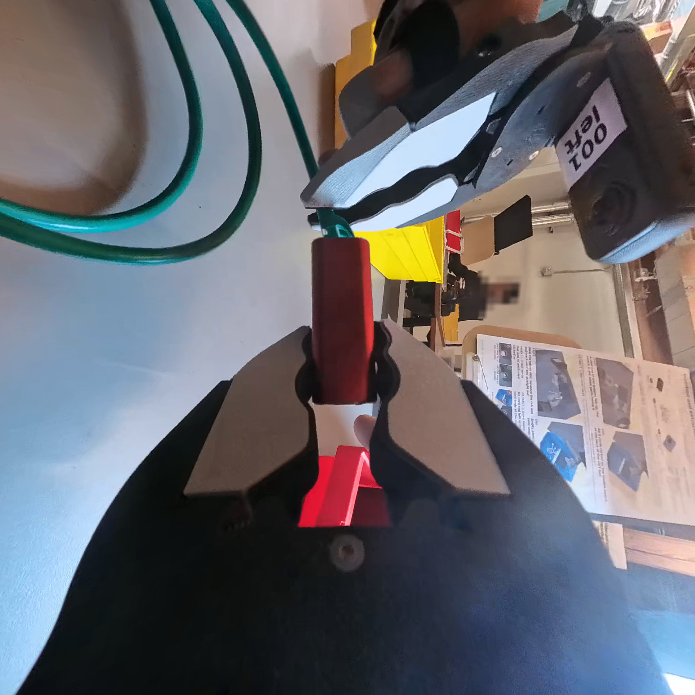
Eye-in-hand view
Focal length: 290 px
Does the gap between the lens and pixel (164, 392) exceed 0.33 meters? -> No
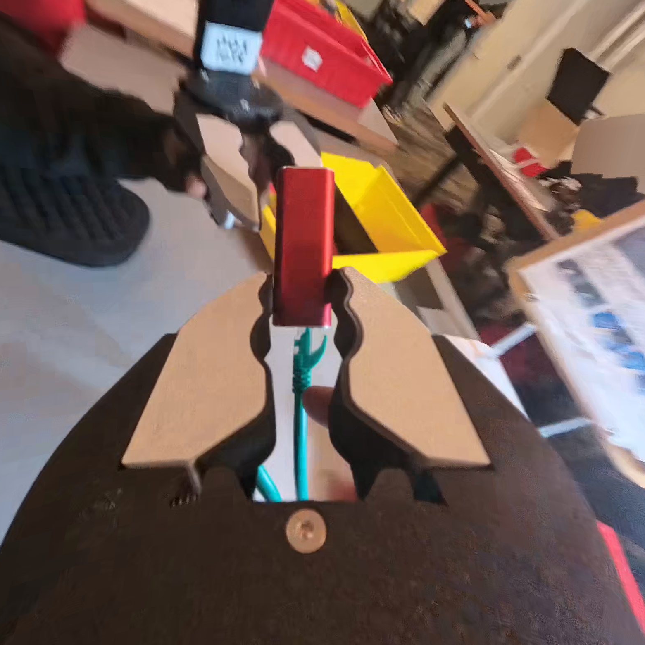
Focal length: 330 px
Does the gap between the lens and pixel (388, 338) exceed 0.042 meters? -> Yes
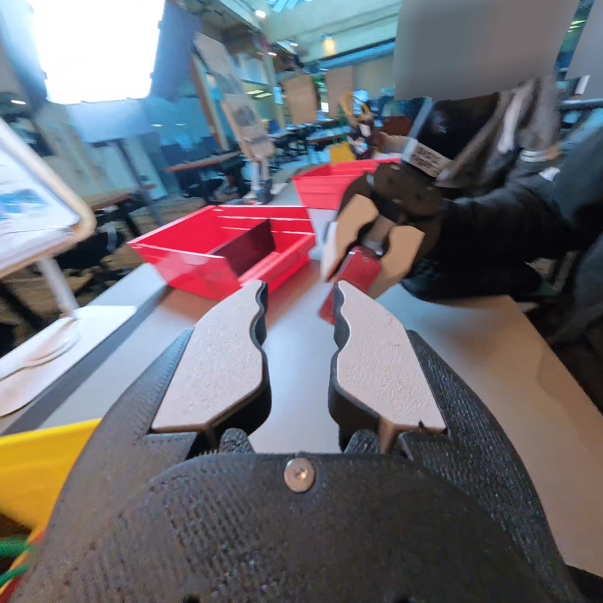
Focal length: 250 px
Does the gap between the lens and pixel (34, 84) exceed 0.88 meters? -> No
